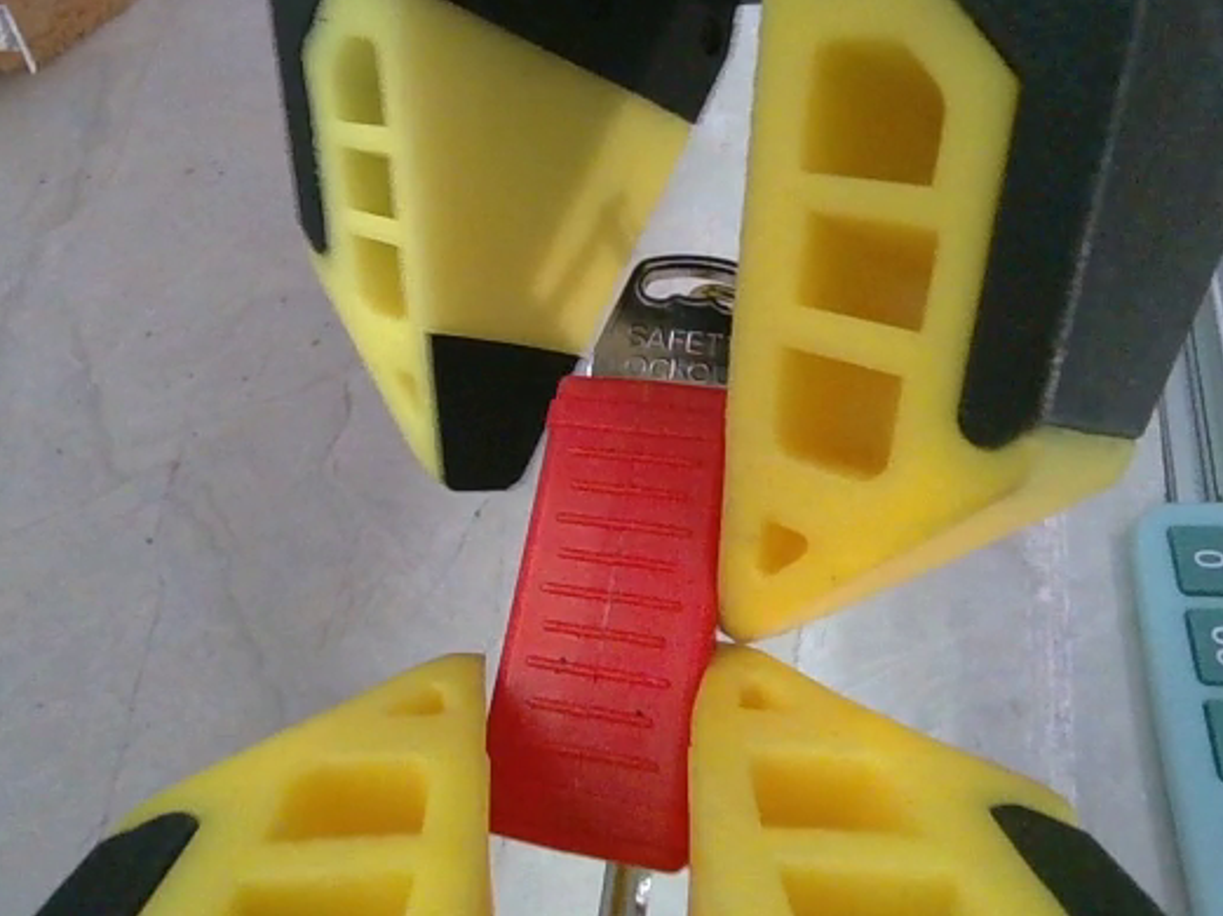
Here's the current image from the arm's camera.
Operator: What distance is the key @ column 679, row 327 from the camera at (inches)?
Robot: 4.2 inches
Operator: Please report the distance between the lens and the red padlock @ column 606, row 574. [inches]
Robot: 3.4 inches
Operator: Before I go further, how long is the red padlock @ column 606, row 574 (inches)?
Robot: 1.7 inches
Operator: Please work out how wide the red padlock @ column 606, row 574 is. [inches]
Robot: 0.8 inches
